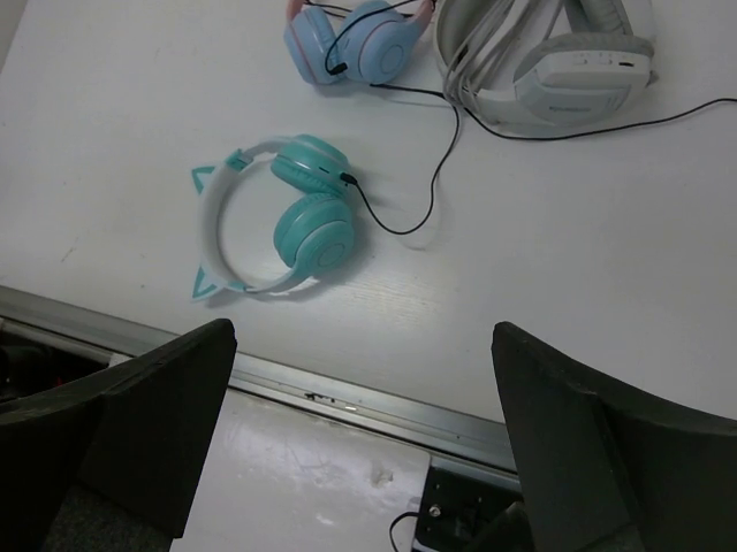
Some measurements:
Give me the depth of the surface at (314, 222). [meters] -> 0.439 meters.
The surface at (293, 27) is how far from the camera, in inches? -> 19.4 inches.
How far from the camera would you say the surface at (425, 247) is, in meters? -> 0.482 meters.
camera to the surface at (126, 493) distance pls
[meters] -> 0.087 meters.
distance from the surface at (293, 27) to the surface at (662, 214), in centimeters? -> 43.0 centimeters.
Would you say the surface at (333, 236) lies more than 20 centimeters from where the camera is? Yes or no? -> Yes.
